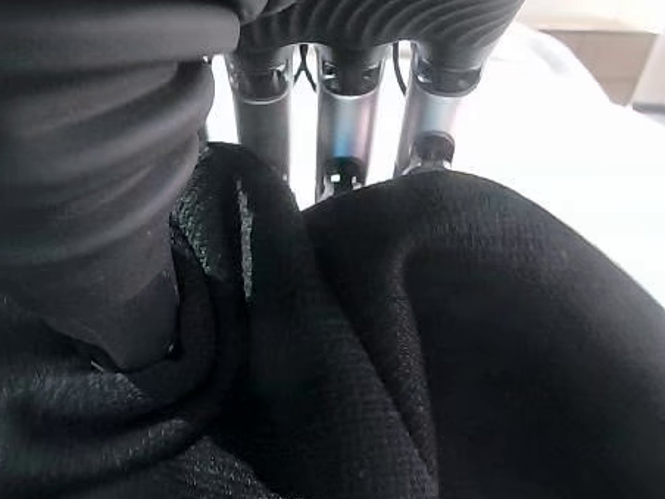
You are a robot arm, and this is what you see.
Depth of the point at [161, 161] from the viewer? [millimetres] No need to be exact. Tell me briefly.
The camera is 63 mm from the point at [161, 161].
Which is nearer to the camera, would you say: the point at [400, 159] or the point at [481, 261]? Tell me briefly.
I'd say the point at [481, 261].
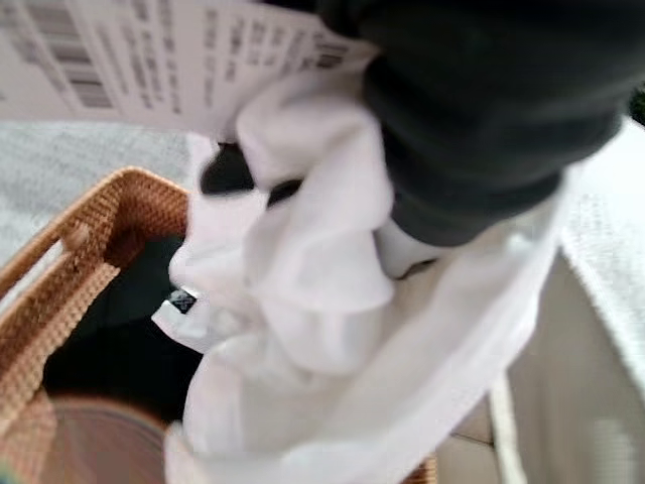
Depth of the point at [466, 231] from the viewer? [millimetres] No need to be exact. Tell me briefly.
The camera is 99 mm from the point at [466, 231].
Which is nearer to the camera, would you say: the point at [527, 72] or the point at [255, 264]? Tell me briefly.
I'd say the point at [527, 72].
